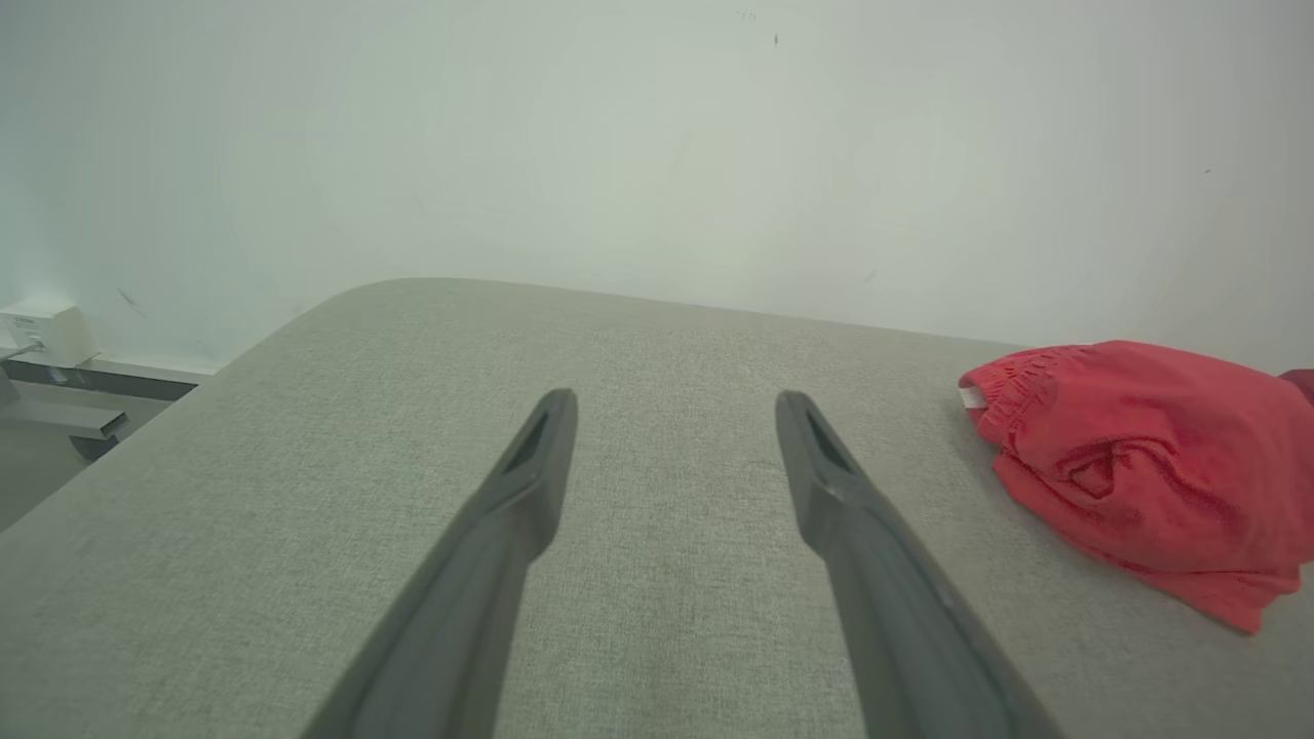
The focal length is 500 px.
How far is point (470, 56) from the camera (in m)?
0.551
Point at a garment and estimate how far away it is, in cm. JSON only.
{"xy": [1138, 467], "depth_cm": 21.4}
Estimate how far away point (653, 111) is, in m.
0.572
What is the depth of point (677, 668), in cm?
18.7
